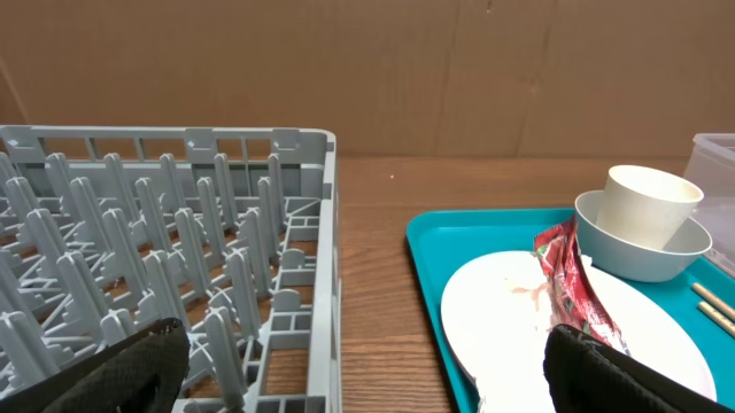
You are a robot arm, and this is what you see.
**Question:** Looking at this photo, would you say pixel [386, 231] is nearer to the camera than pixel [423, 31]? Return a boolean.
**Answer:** true

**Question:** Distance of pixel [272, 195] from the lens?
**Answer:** 35.3 cm or so.

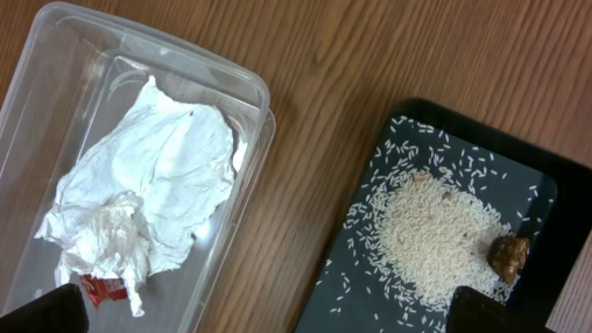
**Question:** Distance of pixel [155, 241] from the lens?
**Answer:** 34.8 cm or so.

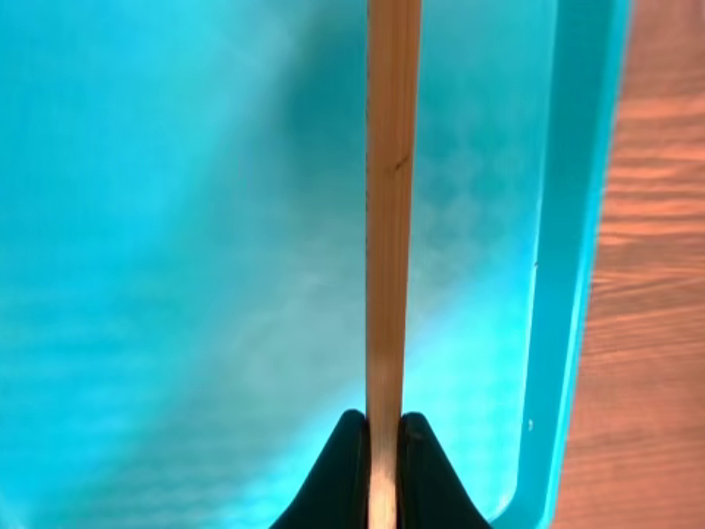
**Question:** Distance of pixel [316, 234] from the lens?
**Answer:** 18.3 cm or so.

